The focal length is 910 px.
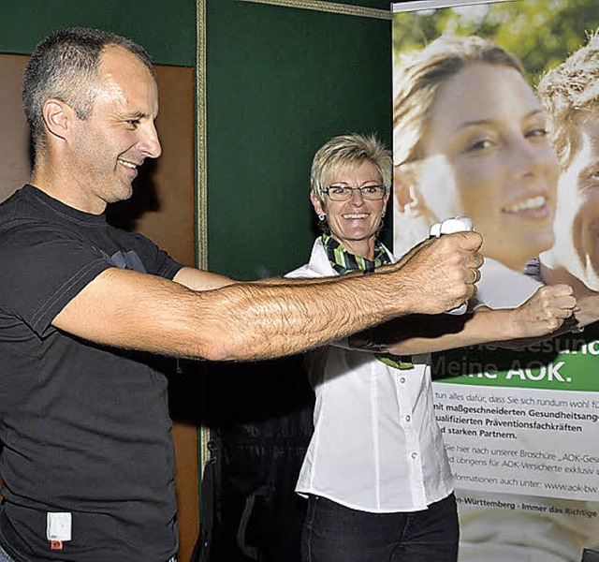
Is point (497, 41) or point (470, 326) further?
point (497, 41)

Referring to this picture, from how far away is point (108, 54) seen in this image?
5.65 ft

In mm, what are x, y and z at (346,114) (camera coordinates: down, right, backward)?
(-697, 198, -3801)

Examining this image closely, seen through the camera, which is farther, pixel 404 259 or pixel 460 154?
pixel 460 154

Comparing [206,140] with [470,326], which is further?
[206,140]

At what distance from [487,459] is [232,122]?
160cm

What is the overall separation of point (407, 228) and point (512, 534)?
46.5 inches

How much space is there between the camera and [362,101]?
12.6 ft

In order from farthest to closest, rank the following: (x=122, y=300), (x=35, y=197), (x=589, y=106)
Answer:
(x=589, y=106)
(x=35, y=197)
(x=122, y=300)

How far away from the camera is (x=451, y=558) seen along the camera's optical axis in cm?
244

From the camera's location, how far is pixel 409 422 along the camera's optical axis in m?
2.44

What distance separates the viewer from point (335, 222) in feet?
9.05

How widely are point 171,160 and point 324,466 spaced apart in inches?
56.9

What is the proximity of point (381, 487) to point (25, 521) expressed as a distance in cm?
99

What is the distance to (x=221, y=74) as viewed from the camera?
11.4 ft

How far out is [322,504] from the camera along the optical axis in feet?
7.93

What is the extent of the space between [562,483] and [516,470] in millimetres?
168

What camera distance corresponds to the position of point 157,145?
5.88 ft

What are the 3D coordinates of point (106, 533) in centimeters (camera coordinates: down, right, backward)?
(47, -36, -169)

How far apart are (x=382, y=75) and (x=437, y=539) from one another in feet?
7.17

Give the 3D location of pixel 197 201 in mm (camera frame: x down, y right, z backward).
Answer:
(-300, -388, -3436)

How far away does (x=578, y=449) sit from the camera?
3164 millimetres

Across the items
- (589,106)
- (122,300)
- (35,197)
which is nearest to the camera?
(122,300)
